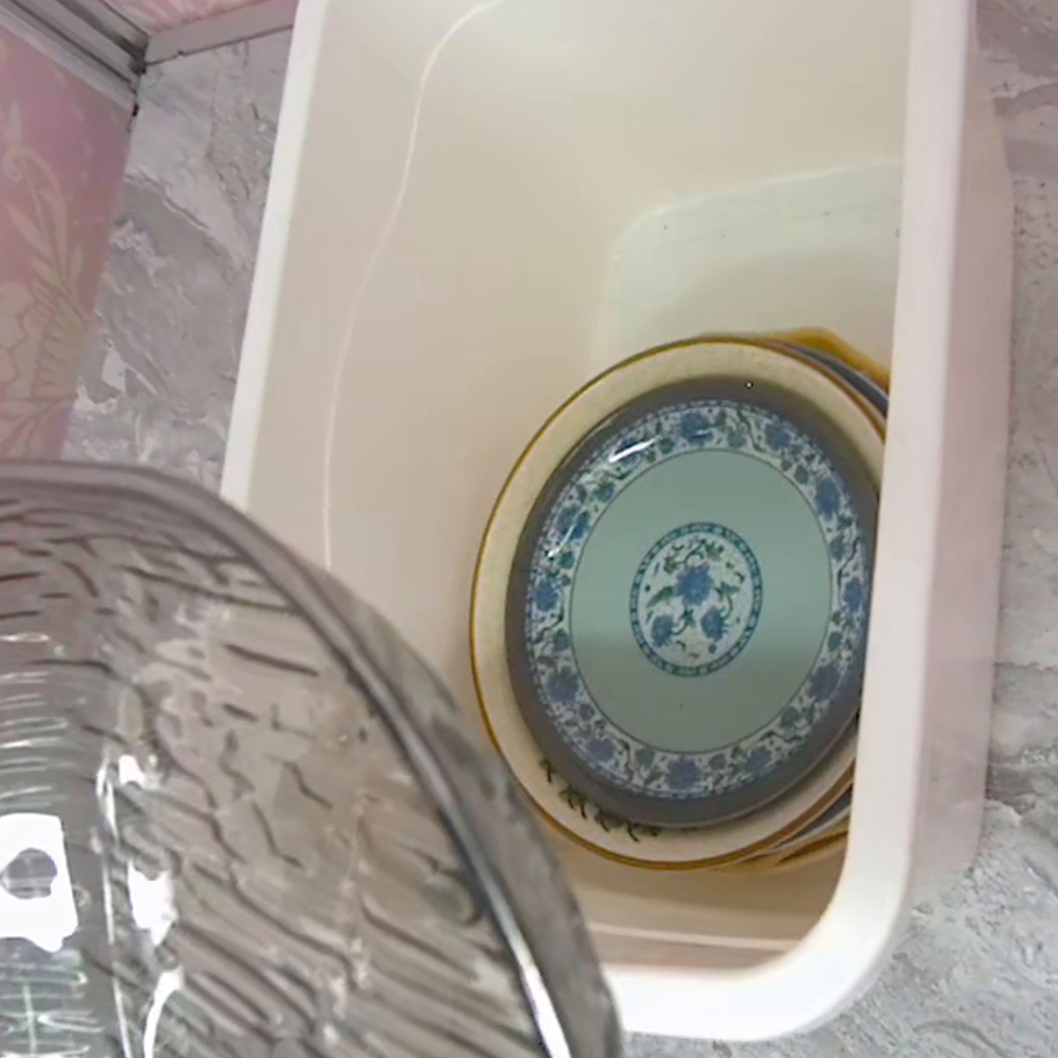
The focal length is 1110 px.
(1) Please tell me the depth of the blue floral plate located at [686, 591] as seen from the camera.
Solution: Estimated at 16.2 inches.
